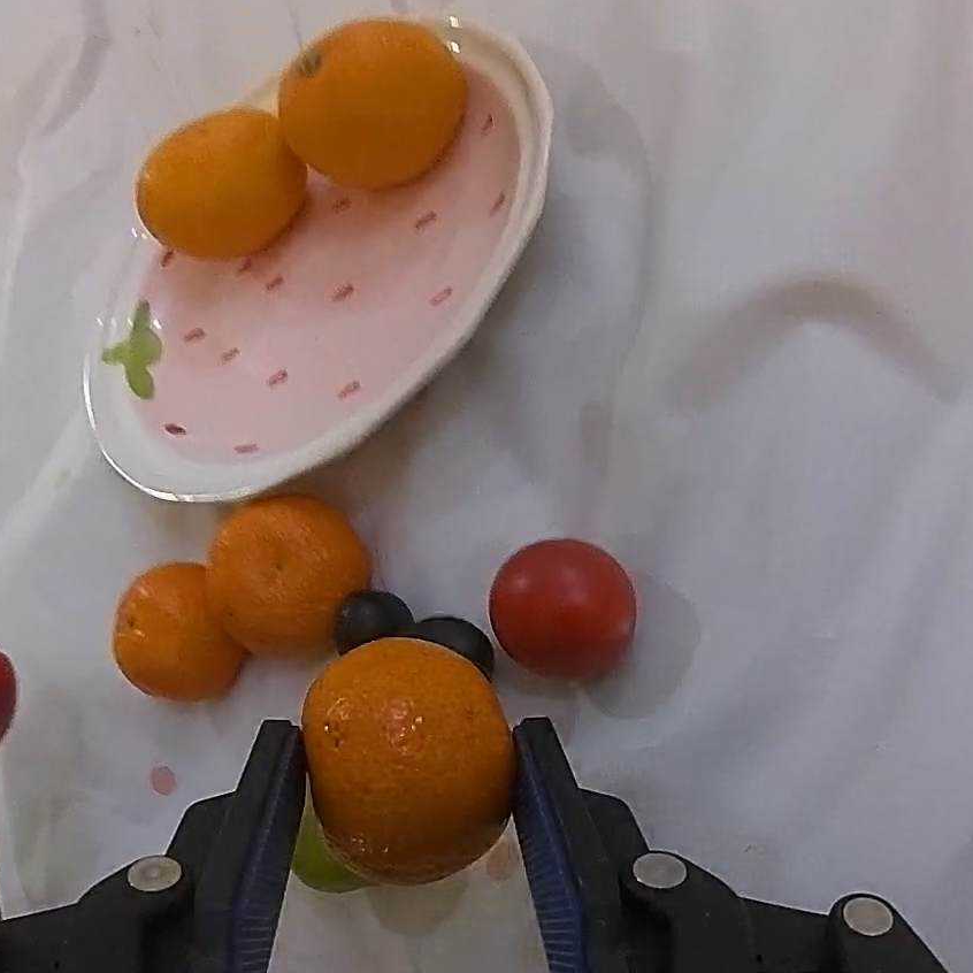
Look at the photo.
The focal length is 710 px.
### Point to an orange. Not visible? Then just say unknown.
<410, 759>

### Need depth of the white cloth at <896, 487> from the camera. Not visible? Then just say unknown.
About 11.7 cm.

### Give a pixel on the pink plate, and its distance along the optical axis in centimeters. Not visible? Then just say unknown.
<321, 349>, 22.4 cm

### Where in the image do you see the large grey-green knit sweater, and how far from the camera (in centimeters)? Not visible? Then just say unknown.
unknown

